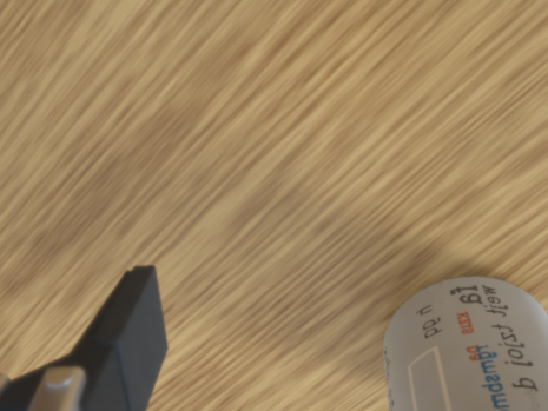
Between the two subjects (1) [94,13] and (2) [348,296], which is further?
(2) [348,296]

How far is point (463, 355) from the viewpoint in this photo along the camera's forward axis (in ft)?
0.661

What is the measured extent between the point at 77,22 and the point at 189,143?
61mm

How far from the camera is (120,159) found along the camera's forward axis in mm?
242

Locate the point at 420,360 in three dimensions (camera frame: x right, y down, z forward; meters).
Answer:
(0.054, 0.057, 0.213)

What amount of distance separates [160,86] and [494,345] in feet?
0.511

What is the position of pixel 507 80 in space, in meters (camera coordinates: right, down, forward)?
(0.086, -0.046, 0.210)

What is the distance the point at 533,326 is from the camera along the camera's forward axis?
21.5cm

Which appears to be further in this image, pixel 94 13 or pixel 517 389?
pixel 94 13

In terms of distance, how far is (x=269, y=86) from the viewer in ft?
0.726

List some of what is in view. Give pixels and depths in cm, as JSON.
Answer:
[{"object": "can", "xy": [487, 385], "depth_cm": 18.6}]

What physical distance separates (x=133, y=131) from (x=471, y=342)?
0.499ft

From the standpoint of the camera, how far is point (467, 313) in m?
0.220

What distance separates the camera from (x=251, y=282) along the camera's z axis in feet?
0.854

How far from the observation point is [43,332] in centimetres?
28.6

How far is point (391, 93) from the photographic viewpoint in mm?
217

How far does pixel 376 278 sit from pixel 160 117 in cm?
11.4

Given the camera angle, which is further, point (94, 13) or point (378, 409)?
point (378, 409)
